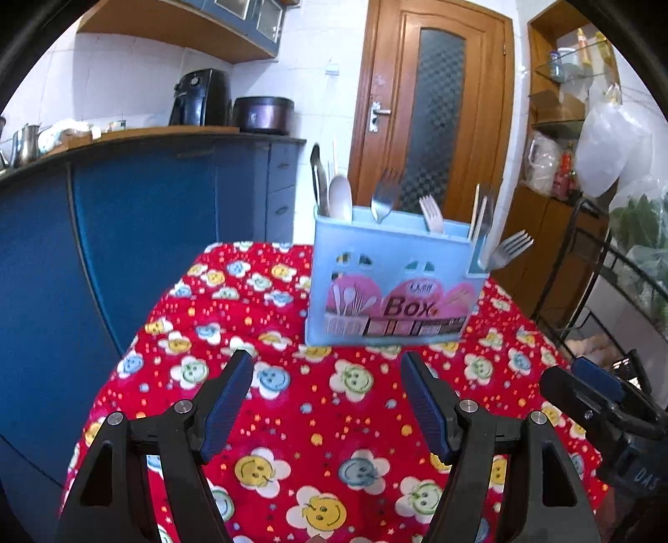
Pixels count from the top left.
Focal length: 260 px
**At what distance from the camera does the air fryer at (203, 98) appear?**
about 669 millimetres

**Which is closer: the blue kitchen counter at (125, 209), the metal fork at (386, 196)?**
the metal fork

**What's the additional depth of the spot at (297, 160) compared with the spot at (121, 381)?**
about 1145 millimetres

**Does the camera see the white spoon at (340, 199) at a greater distance than the wooden door at (434, 105)? Write 1 for yes and 0 for no.**
0

**So how far away from us is the red flowered tablecloth at (317, 418) in this picture?**
about 192 millimetres

**Between the wooden door at (434, 105) and the light blue utensil box at (393, 284), how far is it?**
about 1360 millimetres

**Depth of the white plastic fork at (432, 213) from the viewer?**
about 261 millimetres

**Where along the depth axis is the light blue utensil box at (393, 284), counting from the camera?**
about 225 millimetres

